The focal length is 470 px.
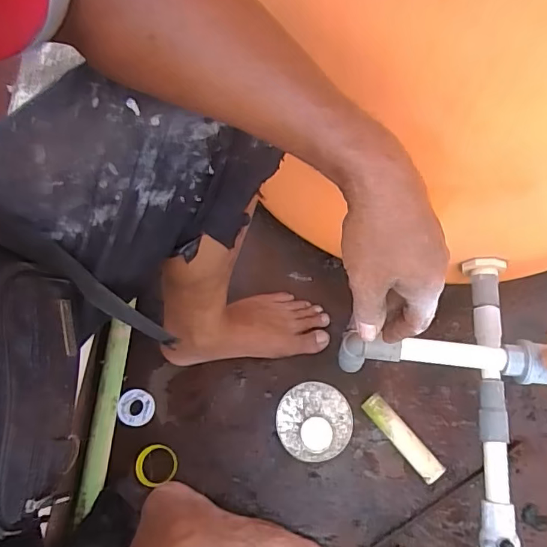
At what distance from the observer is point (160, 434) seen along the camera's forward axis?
0.70 m

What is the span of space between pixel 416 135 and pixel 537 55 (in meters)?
0.14

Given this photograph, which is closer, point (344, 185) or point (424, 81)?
point (344, 185)

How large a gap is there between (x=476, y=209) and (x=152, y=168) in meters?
0.36

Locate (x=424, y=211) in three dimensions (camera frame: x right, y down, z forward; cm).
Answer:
(10.3, -4.2, 32.2)

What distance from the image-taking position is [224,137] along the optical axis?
0.37m

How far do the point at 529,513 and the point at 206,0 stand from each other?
2.365 feet

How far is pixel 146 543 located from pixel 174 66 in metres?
0.51

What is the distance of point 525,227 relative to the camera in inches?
21.87

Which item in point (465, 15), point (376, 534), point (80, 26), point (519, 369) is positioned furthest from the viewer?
point (376, 534)

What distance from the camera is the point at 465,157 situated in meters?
0.45

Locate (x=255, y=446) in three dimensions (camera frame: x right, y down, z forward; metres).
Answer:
(-0.027, 0.256, 0.698)

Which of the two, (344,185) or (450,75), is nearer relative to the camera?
(344,185)

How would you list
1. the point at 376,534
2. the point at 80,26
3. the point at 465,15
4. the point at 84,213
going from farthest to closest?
1. the point at 376,534
2. the point at 84,213
3. the point at 465,15
4. the point at 80,26

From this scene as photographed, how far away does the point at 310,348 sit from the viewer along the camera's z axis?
0.72 metres

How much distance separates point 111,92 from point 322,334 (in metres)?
0.49

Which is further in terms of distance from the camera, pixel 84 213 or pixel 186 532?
pixel 186 532

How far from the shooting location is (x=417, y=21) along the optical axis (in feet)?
1.20

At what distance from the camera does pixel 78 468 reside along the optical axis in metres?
0.67

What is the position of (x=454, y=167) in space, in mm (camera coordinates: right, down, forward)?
(181, -106, 473)

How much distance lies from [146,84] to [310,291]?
0.52m

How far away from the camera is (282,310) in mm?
745

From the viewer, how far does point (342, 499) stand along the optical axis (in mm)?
661
